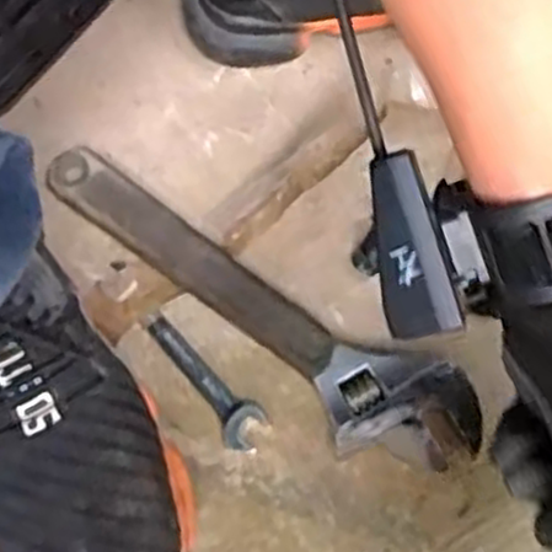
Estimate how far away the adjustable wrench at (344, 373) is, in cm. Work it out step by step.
Opposite edges: (46, 184), (481, 442)
Actual size across the line of sight ≈ 28.8 cm
Apparent size = sqrt((481 - 46)^2 + (442 - 184)^2) = 506 px
Focal length ≈ 890 px
Depth = focal length * actual size / apparent size = 890 * 28.8 / 506 = 50.7 cm
